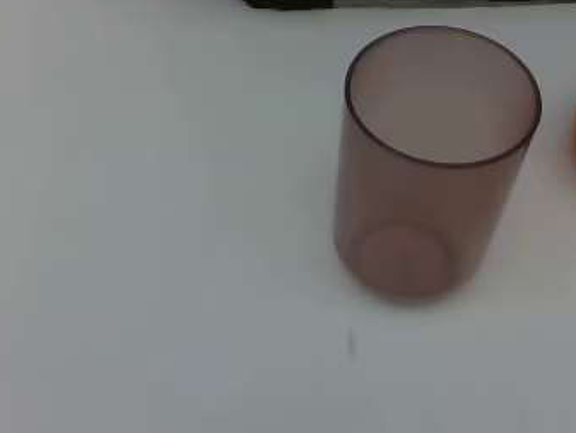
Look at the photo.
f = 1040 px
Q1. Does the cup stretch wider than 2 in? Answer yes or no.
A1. yes

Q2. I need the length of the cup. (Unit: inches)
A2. 4.3

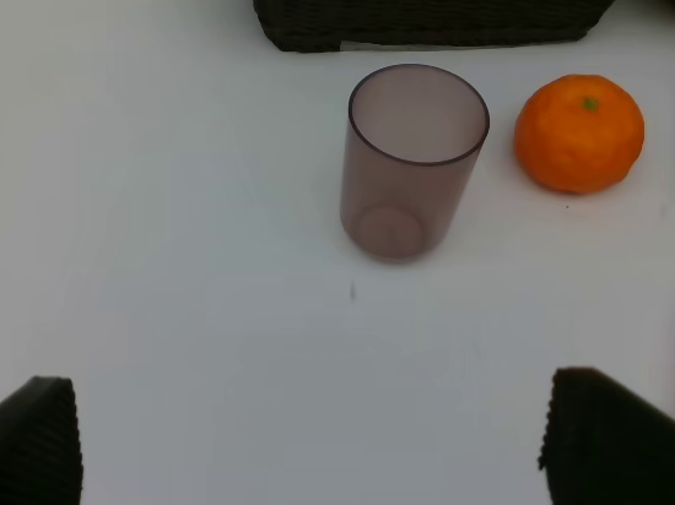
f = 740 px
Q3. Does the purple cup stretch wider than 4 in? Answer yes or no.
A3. no

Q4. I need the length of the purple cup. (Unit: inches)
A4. 4.4

